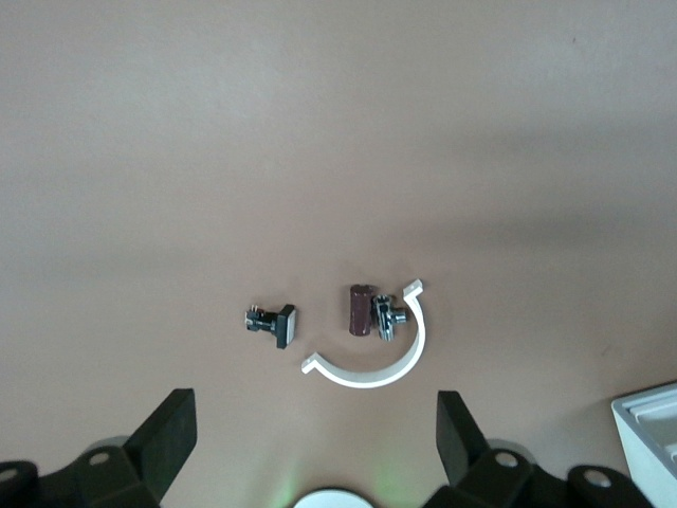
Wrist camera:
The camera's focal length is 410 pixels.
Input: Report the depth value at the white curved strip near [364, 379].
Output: 56.3 cm.
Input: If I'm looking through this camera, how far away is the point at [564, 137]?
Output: 45.1 cm.
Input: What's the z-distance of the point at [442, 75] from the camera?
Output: 43.7 cm.
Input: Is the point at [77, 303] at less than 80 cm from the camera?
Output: Yes.
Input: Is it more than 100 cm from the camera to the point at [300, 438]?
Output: No.
